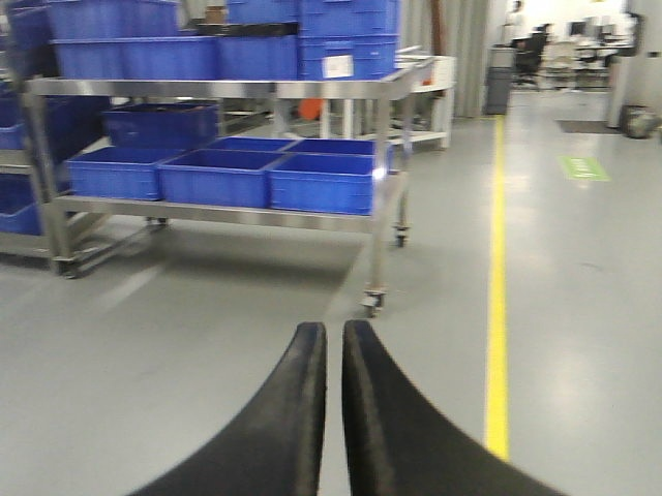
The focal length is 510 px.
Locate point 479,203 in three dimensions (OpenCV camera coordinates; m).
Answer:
(0.949, -0.185, 3.232)

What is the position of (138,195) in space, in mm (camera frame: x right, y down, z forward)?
(-814, -157, 2198)

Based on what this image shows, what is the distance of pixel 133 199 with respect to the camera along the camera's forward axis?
2192 mm

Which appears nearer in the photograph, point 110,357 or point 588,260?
point 110,357

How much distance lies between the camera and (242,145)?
261.0cm

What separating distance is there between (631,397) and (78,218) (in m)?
2.319

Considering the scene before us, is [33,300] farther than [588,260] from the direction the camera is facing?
No

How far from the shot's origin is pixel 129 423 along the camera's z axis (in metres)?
1.447

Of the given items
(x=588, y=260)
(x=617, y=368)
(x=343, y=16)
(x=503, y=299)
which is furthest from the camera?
(x=588, y=260)

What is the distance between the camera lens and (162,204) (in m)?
2.116

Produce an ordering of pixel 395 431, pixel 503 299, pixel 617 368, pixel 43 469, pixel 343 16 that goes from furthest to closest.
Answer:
pixel 503 299 > pixel 343 16 > pixel 617 368 > pixel 43 469 > pixel 395 431

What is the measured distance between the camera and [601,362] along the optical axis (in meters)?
1.678

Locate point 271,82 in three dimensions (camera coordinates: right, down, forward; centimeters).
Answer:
(-19.9, -52.4, 178.4)

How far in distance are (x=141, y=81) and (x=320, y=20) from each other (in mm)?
703

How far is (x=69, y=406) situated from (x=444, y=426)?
170.7 cm

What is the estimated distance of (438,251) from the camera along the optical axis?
99.78 inches

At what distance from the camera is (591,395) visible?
5.006ft

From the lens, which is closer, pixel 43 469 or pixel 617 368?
pixel 43 469

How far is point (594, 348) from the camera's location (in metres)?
1.753

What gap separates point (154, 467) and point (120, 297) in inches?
41.67

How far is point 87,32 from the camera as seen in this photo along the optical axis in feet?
6.789

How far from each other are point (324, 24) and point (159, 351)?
125.6 centimetres

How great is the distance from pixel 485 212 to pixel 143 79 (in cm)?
202.8
